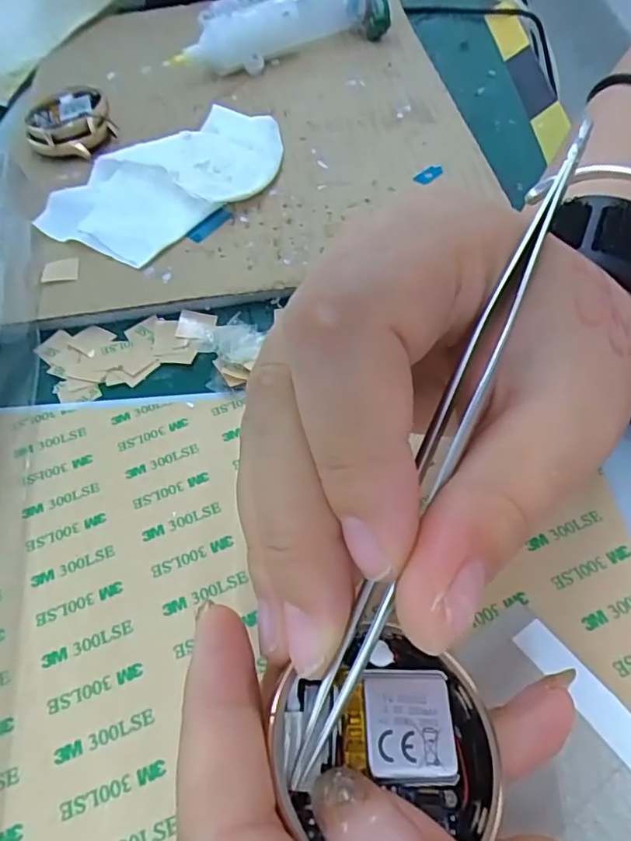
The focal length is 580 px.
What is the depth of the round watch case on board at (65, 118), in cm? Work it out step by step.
Endpoints: (25, 127), (117, 127)
True span ≈ 5.1 cm
Span in pixels = 117 − 25 = 92 px
Depth = focal length × true span ÷ span in pixels = 580 × 5.1 ÷ 92 = 32.2 cm
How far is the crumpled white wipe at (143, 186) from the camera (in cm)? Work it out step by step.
Endpoints: (71, 241), (268, 116)
True span ≈ 11.3 cm
Span in pixels = √((268 − 71)² + (241 − 116)²) = 233 px
Depth = focal length × true span ÷ span in pixels = 580 × 11.3 ÷ 233 = 28.1 cm
